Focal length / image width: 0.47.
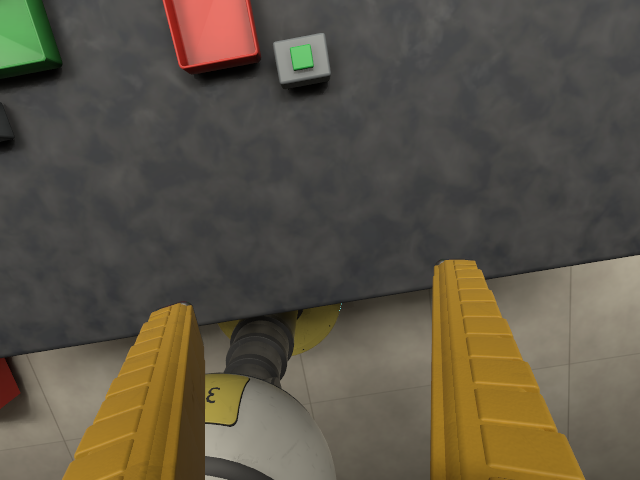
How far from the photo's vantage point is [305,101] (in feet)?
1.416

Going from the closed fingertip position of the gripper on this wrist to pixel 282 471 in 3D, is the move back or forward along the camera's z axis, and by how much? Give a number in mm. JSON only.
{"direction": "forward", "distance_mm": 201}

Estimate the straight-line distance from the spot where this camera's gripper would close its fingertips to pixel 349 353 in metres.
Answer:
1.353

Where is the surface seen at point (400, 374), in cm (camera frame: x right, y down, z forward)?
(36.9, 61.6, 145.2)

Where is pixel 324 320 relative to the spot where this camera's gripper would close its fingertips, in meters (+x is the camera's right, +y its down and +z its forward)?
(0.018, 0.243, 0.924)

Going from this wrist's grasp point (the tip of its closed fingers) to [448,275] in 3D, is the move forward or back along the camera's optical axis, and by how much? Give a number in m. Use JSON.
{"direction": "back", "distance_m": 0.030}

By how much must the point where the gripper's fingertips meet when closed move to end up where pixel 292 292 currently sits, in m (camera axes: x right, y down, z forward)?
(-0.041, 0.049, 0.332)

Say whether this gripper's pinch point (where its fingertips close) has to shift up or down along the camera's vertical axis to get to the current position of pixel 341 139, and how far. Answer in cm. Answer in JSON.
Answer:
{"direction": "up", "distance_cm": 17.4}

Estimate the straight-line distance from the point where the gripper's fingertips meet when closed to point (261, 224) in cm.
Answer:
32.2

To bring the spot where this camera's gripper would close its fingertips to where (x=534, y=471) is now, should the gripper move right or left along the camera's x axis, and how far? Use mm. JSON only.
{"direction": "right", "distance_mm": 38}

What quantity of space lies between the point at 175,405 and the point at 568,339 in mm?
1804

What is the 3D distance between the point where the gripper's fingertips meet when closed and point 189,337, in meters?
0.063

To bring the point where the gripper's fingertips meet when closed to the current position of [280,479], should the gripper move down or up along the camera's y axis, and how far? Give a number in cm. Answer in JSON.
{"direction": "down", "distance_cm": 23.9}

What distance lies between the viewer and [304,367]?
1439 millimetres

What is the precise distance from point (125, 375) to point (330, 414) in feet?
5.271

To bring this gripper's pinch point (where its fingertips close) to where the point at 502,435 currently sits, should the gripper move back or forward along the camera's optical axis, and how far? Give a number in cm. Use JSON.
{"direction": "back", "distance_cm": 10.6}

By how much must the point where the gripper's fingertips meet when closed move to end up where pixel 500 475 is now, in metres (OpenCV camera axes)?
(0.032, 0.006, -0.112)

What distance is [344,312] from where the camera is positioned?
137.7cm

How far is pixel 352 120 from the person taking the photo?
438 mm

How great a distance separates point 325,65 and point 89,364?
65.36 inches
